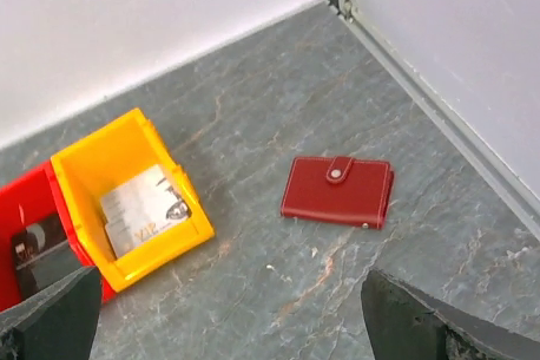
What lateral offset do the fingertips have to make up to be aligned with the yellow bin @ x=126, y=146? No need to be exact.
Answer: 5 in left
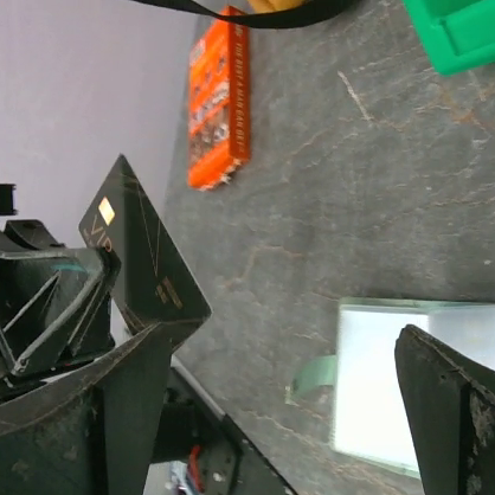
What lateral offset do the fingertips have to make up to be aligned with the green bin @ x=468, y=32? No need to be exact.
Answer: 4 in right
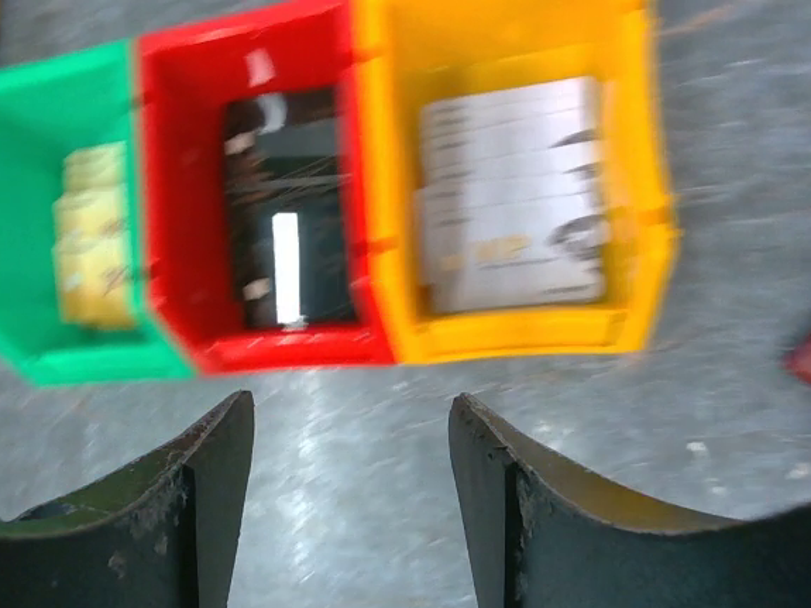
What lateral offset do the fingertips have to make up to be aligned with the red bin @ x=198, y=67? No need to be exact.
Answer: 3 in left
